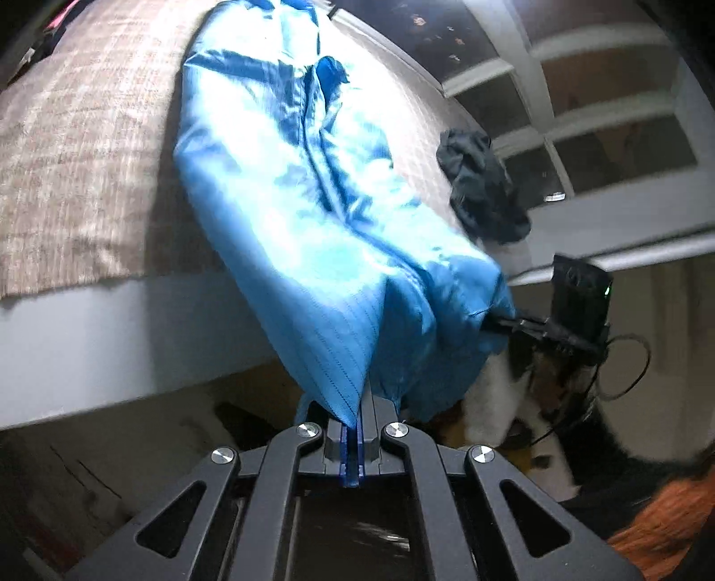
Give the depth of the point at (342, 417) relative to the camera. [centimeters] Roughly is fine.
9 cm.
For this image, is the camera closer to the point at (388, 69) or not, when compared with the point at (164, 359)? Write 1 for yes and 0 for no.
0
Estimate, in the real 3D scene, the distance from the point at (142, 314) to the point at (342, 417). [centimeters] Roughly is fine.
14 cm.
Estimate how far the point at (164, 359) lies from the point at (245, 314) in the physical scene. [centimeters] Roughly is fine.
7 cm.
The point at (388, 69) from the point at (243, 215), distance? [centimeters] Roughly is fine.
63 cm.
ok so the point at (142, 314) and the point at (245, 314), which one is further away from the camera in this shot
The point at (245, 314).
